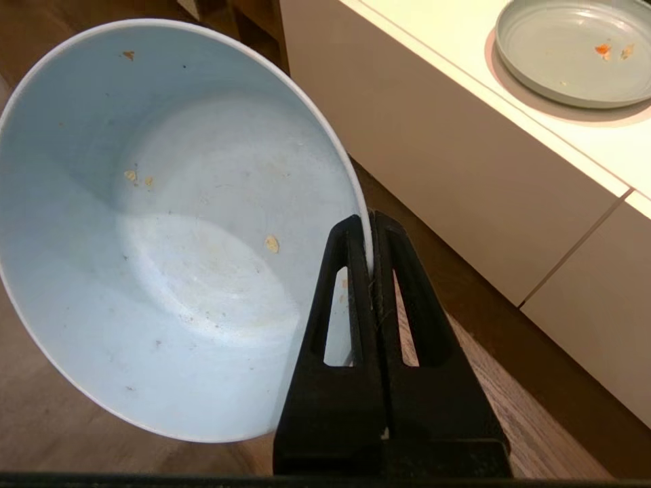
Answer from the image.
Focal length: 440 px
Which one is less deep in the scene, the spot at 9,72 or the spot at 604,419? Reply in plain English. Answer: That would be the spot at 604,419.
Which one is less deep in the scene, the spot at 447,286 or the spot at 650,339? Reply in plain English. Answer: That would be the spot at 650,339.
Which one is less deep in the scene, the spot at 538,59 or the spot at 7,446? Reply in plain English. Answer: That would be the spot at 538,59.
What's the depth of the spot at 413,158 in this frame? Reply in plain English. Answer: The spot at 413,158 sits about 677 millimeters away.
